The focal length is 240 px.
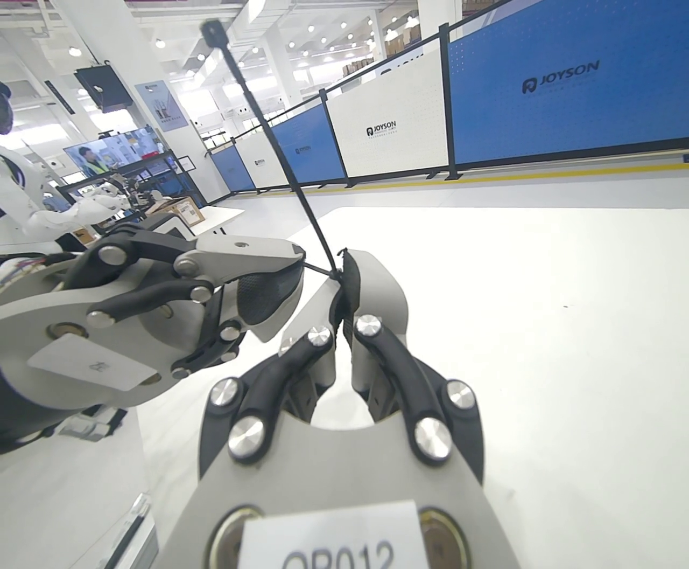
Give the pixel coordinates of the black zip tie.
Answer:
(291,184)

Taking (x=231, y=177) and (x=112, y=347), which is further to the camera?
(x=231, y=177)

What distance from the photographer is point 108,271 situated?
3.88 inches

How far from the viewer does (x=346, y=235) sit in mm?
513

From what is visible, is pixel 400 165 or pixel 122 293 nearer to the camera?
pixel 122 293

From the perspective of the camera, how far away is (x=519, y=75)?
1411mm

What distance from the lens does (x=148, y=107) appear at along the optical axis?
2983 millimetres

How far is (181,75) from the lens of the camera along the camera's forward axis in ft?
13.29

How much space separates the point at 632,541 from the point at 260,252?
0.25 meters

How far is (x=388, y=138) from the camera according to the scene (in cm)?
222.0

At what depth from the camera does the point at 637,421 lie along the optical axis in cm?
16.2

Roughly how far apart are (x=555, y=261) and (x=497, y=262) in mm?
61

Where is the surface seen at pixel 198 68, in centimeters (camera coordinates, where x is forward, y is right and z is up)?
(420.3, -285.6, 346.9)

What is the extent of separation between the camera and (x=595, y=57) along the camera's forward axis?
1.20 meters

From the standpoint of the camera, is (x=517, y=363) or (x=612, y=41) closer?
(x=517, y=363)

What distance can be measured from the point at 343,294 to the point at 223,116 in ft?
18.13

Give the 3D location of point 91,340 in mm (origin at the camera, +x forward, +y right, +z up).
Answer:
(101, -114, -31)

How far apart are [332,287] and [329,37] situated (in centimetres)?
612.1
